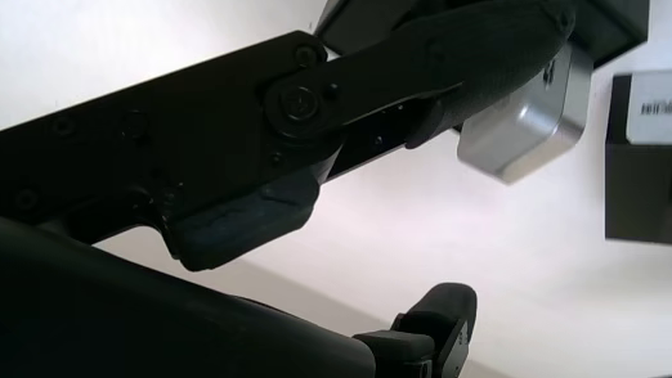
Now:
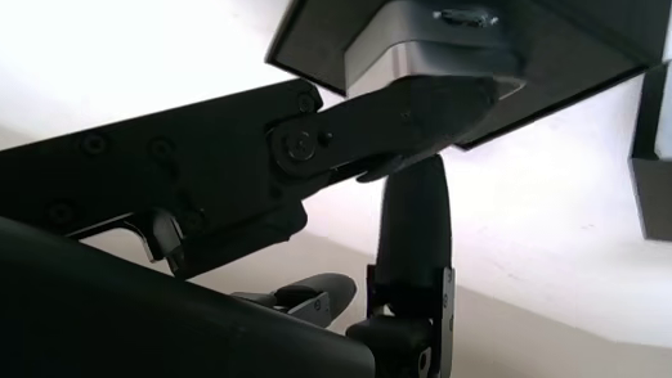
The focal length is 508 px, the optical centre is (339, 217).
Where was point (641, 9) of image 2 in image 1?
out of view
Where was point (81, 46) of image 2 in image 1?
[96, 39]
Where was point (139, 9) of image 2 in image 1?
out of view
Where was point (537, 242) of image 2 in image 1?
[496, 272]
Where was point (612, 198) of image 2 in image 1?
[571, 217]
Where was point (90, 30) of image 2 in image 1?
[114, 20]
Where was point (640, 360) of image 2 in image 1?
out of view
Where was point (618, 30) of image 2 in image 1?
[615, 8]
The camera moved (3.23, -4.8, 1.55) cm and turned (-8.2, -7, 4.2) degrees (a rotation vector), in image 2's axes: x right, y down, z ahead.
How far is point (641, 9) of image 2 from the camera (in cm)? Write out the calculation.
In image 1: out of view, so can't triangulate
Estimated depth ~ 12.0 cm
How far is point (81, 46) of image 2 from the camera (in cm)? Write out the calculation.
In image 1: (96, 39)
Lens distortion: small
Corrected for the turn = (96, 39) rotated by (8.2, 7, -4.2) degrees = (142, -19)
Parallax in y = -19 - 46 = -65 px
Pixels from centre = -19 - 217 = -236 px
Depth = (focal length * move down - pixels from centre * move ahead) / parallax = (508 * (-4.8) - (-236) * 1.55) / (-65) = (-2438.4 - (-365.8)) / (-65) = -2072.6 / (-65) = 31.9 cm
